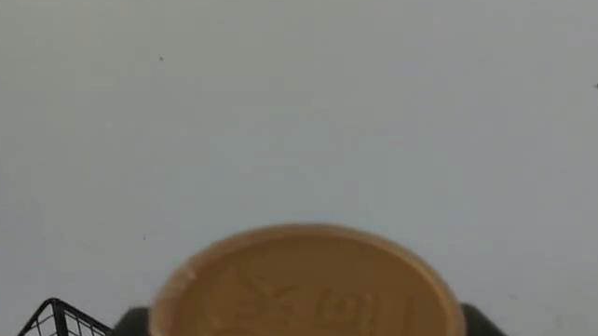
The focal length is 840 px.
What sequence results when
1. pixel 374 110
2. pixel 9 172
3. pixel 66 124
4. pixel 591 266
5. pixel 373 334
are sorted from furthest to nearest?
pixel 9 172 → pixel 66 124 → pixel 374 110 → pixel 591 266 → pixel 373 334

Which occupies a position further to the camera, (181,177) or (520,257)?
(181,177)

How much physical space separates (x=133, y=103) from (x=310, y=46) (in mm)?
164

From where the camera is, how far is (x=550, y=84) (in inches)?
13.69

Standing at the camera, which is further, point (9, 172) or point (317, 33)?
point (9, 172)

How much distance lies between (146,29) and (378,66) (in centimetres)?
16.8

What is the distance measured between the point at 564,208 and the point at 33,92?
0.403 m

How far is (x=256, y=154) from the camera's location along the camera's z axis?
0.485 meters

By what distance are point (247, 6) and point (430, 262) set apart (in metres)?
0.163

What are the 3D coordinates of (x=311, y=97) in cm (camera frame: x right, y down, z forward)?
(0.7, -3.7, 43.9)

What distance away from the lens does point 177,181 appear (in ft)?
1.790

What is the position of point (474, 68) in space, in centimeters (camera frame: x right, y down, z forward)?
(7.6, -4.3, 36.8)

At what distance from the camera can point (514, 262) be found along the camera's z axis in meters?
0.398

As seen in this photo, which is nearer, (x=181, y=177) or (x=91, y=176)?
(x=181, y=177)

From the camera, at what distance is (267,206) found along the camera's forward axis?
0.498 metres

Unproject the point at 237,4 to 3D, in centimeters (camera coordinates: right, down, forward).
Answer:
(-3.3, -8.7, 44.6)

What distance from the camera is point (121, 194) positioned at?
23.40 inches

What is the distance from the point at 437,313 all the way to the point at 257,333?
0.064 feet

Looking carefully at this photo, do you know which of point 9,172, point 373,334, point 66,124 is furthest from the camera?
point 9,172

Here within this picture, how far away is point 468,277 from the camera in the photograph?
42.1 cm

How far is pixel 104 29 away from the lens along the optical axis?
529 millimetres

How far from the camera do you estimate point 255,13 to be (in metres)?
0.440

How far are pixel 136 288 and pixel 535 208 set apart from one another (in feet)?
1.154
